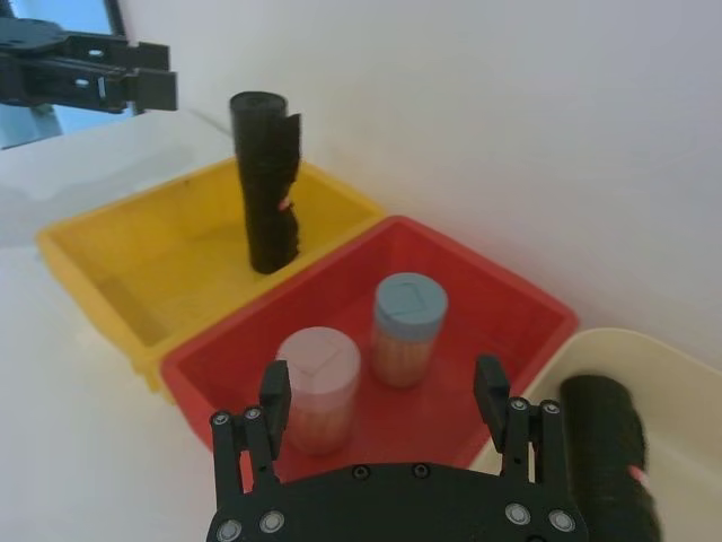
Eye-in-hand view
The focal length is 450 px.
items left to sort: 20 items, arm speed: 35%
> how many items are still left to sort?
20 items
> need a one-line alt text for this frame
A robot gripper over a row of colored bins holding lidded containers and black rolls.
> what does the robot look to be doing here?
It seems to be sorting containers and black rolls into colored bins.
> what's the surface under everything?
a white tabletop next to a white wall
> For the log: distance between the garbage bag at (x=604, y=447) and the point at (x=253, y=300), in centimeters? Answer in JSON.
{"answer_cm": 26.3}
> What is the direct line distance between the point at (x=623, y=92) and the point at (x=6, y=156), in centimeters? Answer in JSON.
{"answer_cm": 66.6}
